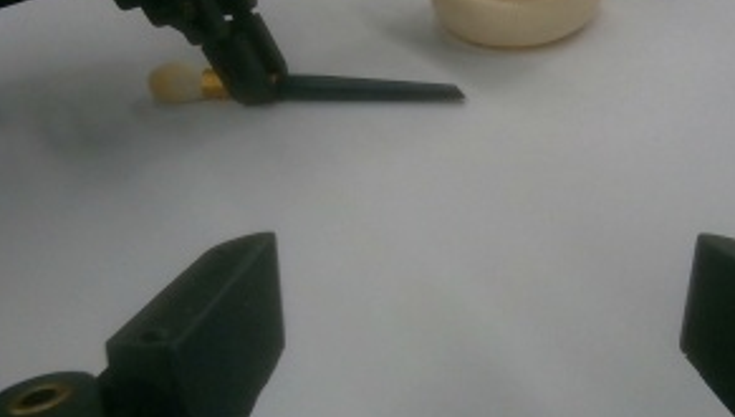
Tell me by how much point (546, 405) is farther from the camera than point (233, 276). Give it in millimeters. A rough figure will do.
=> Roughly 84 mm
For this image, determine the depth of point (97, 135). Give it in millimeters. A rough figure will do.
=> Roughly 318 mm
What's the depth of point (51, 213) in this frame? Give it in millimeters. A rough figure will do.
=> Roughly 278 mm
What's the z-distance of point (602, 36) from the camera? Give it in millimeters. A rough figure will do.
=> Roughly 308 mm
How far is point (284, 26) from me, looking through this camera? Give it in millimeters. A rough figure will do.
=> Roughly 371 mm
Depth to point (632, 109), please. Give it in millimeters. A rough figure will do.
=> Roughly 260 mm
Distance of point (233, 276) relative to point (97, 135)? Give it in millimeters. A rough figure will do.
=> Roughly 270 mm
